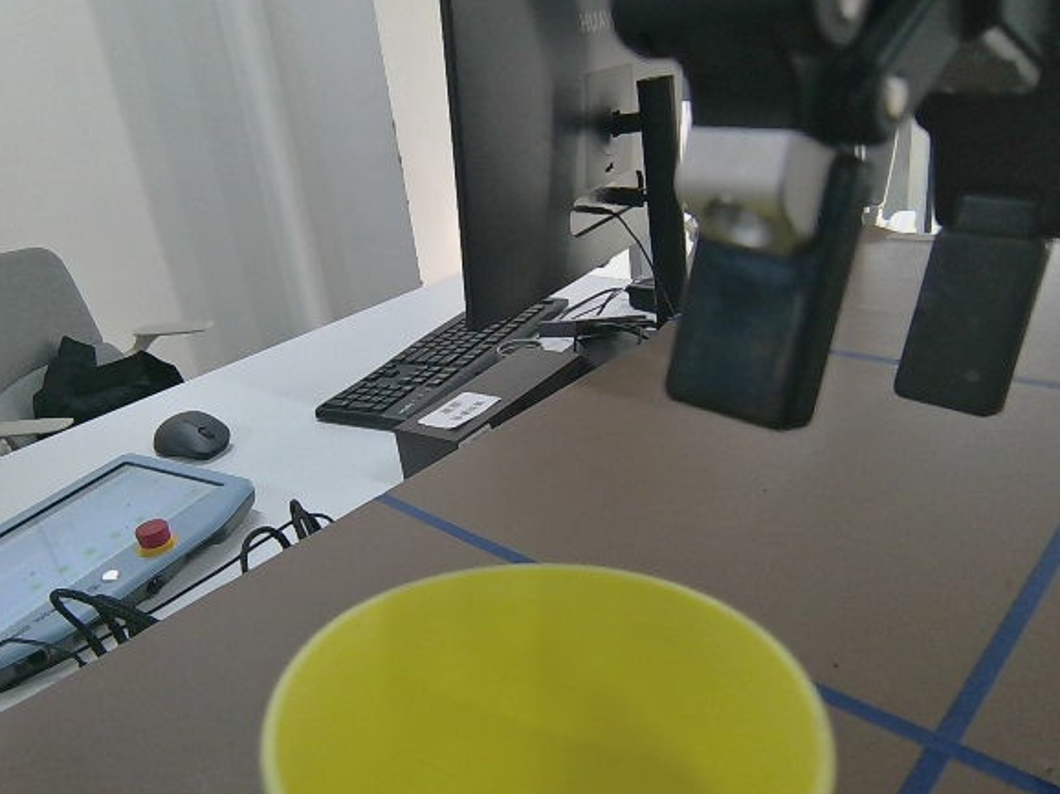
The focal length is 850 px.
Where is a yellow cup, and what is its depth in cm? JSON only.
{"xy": [516, 710], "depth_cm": 14.0}
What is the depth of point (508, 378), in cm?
90.1
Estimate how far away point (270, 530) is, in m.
0.68
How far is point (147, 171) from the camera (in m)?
2.25
